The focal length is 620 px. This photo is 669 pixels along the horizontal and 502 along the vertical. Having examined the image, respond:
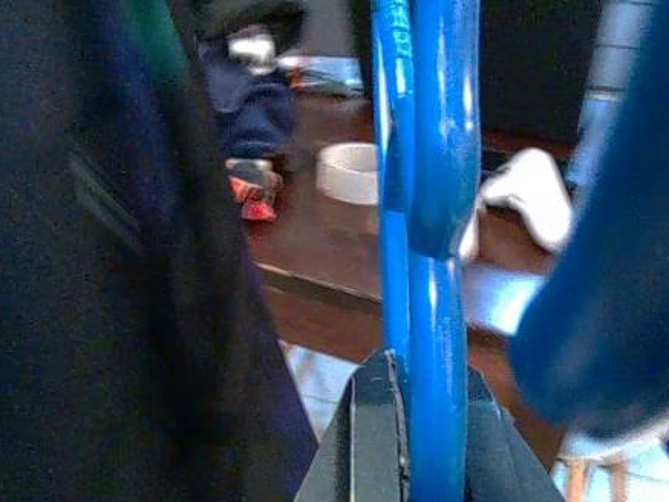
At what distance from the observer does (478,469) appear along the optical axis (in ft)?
0.234

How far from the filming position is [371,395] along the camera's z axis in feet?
0.274

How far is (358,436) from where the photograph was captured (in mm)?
77

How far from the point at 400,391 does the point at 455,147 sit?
1.37 inches

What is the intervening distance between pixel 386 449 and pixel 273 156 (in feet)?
2.556

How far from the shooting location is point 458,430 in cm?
6.6

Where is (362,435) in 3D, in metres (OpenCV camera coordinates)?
(0.004, 0.023, 0.077)

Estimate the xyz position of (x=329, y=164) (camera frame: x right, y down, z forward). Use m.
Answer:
(-0.005, -0.107, 0.781)

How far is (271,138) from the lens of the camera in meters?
0.832

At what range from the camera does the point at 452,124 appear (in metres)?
0.068

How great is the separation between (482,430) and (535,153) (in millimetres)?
764

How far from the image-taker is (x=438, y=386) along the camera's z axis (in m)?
0.066

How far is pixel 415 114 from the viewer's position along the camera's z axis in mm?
70

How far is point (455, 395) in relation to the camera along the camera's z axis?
6.6cm

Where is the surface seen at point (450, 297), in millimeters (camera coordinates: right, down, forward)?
(13, 5, 68)
